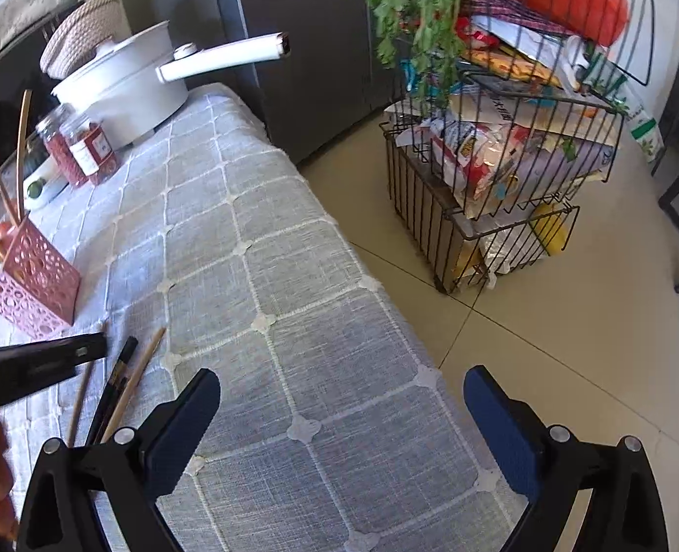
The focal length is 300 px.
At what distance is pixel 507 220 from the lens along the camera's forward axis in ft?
1.177

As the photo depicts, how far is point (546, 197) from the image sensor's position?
35.2 centimetres

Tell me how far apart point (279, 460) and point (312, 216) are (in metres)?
0.181

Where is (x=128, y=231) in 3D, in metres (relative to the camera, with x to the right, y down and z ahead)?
(-0.230, -0.050, 0.269)

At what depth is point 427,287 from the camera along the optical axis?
0.572 metres

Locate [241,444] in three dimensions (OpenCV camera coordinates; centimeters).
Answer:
(-5.5, 9.4, 14.5)

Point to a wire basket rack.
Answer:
(505, 159)

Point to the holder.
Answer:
(29,277)

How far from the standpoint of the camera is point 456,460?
0.129m

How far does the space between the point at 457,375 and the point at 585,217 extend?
61.0 centimetres

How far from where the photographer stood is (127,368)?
0.178m

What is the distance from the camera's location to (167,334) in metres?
0.192

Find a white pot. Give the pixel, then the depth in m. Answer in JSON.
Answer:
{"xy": [122, 85], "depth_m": 0.299}

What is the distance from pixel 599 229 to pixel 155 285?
3.181 ft

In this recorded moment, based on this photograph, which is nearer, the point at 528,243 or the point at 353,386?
the point at 353,386

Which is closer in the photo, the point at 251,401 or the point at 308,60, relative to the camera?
the point at 251,401

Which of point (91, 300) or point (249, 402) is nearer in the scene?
point (249, 402)

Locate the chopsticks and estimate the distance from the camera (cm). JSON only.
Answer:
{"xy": [122, 385], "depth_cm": 17.0}

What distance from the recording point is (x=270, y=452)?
0.142 metres

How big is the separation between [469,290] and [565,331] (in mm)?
230

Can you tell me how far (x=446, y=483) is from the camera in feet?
0.403
